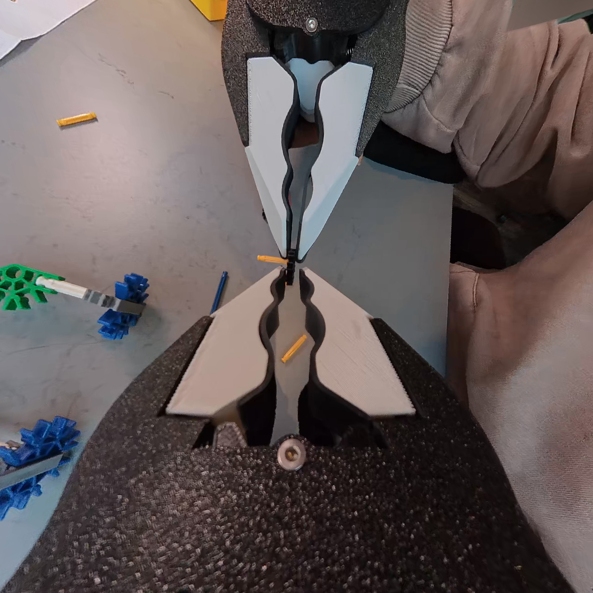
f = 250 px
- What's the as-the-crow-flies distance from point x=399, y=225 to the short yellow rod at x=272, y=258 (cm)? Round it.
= 16
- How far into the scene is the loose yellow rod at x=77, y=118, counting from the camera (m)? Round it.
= 0.18
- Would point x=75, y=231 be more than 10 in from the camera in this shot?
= no
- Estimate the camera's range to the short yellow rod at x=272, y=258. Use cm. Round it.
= 17
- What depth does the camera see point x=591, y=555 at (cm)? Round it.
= 12
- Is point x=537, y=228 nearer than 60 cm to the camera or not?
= no
